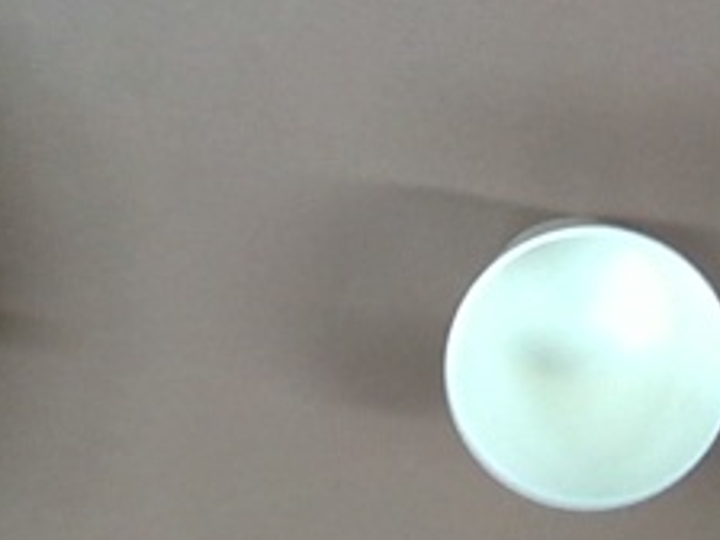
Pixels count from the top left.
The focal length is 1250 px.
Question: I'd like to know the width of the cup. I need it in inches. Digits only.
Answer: 3

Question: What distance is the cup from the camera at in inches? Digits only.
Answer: 14

